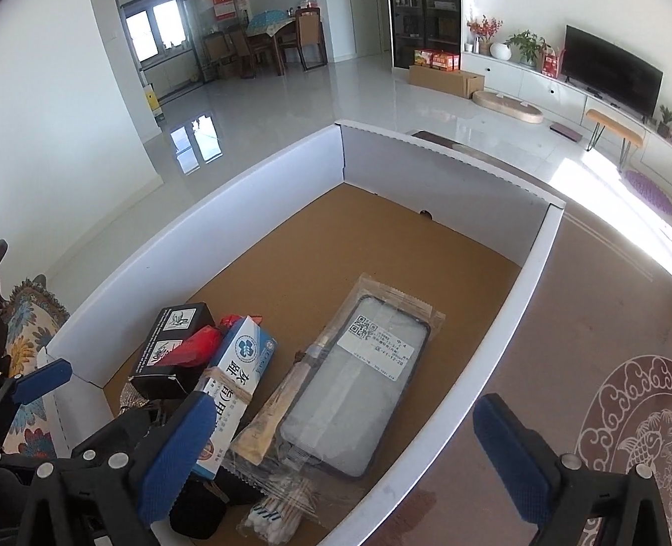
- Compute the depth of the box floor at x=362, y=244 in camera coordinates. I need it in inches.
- 14.6in
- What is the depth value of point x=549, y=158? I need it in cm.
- 151.1cm
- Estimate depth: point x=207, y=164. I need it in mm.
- 1957mm
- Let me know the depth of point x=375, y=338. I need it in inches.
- 9.8in
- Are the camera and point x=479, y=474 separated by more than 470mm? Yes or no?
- no
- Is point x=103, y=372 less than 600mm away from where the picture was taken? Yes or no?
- yes
